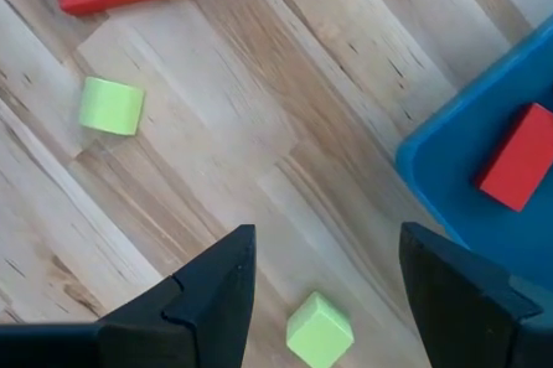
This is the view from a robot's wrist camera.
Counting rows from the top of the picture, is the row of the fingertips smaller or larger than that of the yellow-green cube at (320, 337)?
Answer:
smaller
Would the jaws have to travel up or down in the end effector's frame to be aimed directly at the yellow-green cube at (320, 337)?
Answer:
down
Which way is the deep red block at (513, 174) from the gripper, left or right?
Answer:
right
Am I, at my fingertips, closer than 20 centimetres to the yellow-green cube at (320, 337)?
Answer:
yep
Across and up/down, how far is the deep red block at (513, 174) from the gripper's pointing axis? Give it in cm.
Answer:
12.1 to the right and 3.0 down
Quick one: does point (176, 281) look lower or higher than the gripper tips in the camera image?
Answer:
lower
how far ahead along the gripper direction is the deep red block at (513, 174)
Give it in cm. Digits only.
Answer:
12.9
